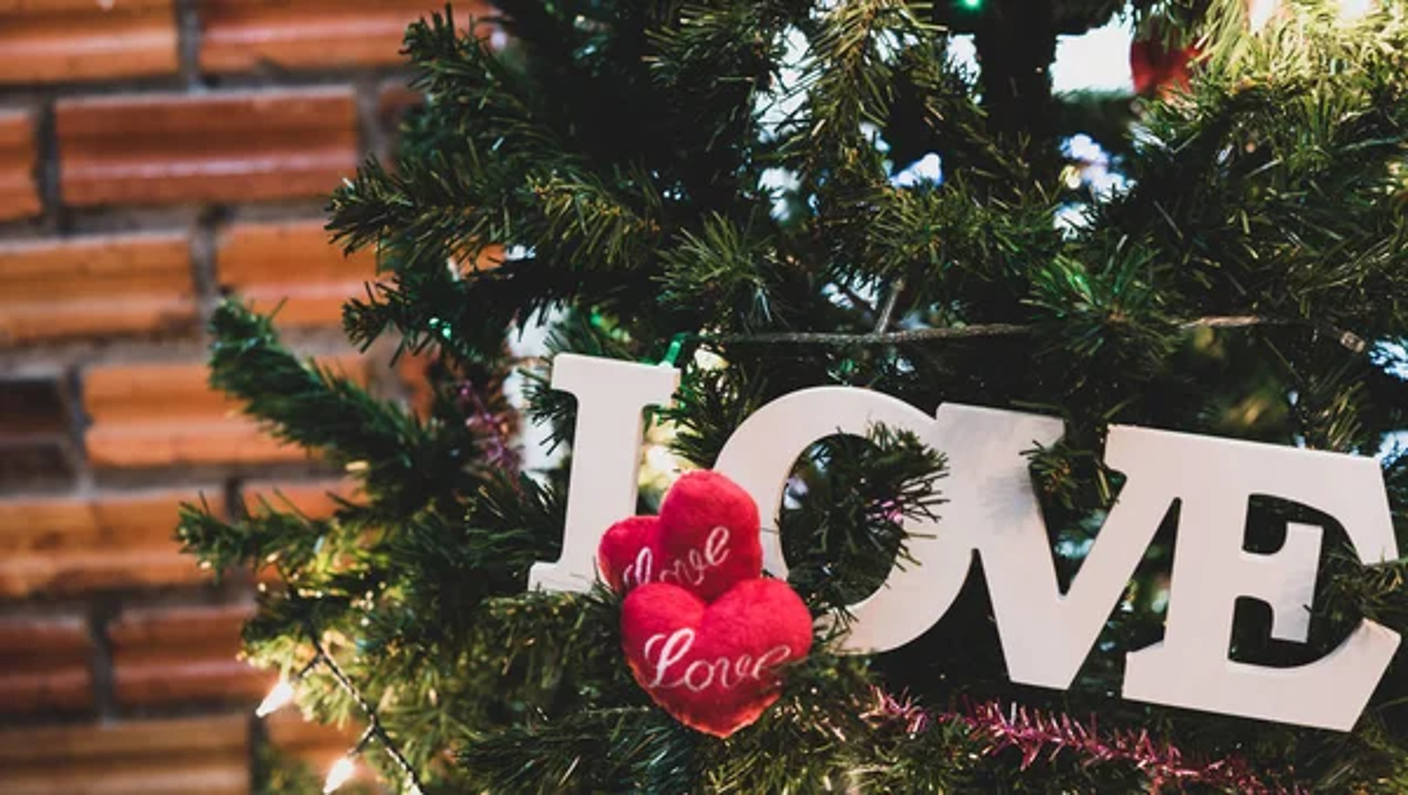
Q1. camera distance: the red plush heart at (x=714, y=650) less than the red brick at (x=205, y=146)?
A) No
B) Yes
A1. B

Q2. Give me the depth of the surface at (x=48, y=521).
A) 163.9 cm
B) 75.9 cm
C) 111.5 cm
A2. C

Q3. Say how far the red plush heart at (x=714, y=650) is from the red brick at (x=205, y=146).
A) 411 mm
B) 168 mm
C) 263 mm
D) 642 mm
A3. D

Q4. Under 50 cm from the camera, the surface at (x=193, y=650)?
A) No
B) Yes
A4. A

